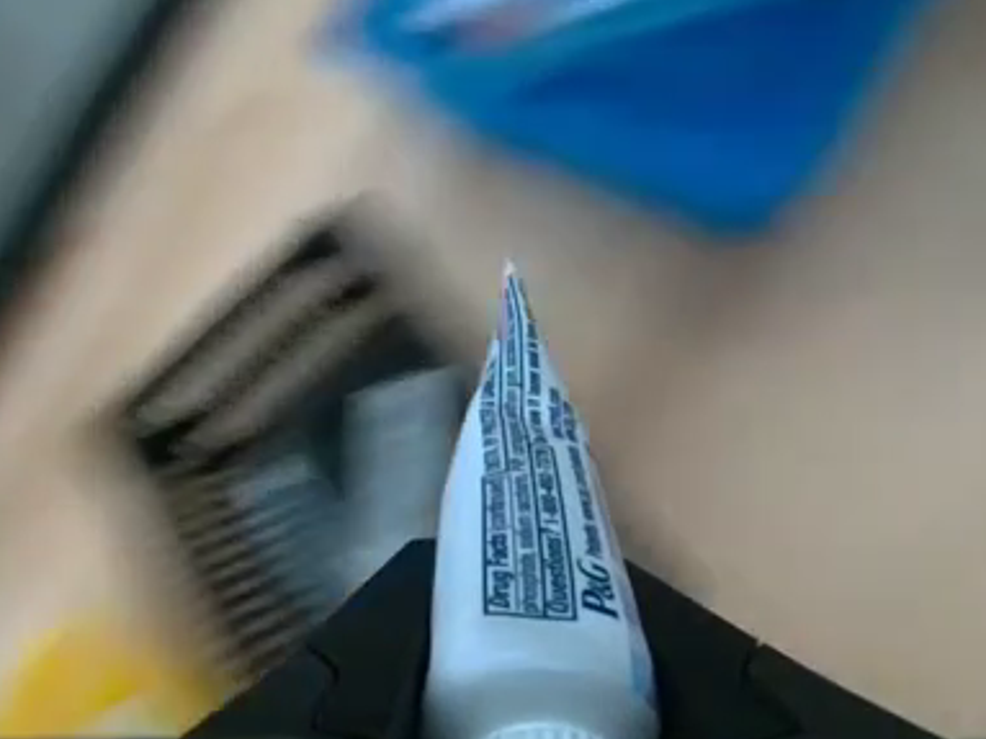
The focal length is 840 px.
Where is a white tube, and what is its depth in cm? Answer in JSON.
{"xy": [541, 717], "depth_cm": 6.8}
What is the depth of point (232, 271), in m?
0.323
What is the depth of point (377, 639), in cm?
7.7
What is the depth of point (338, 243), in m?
0.255
